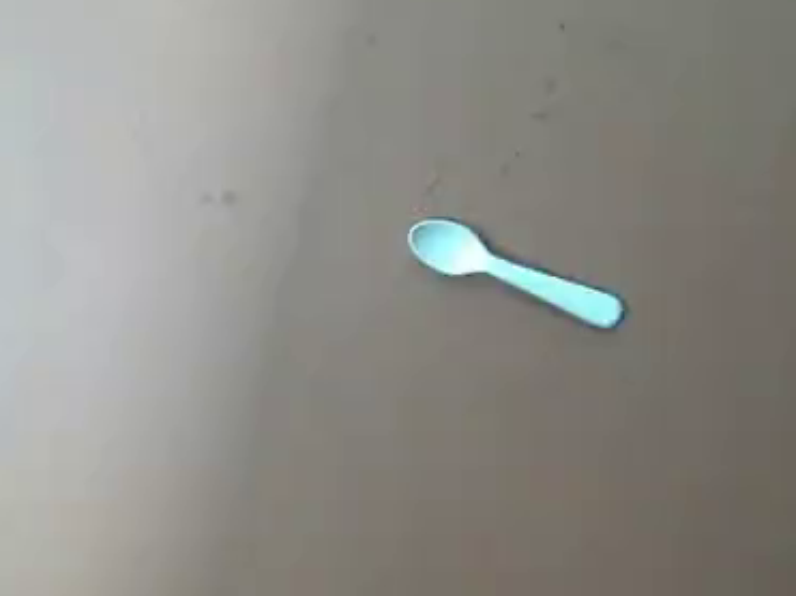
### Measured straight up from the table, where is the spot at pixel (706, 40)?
0.0 centimetres

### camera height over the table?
56.1 centimetres

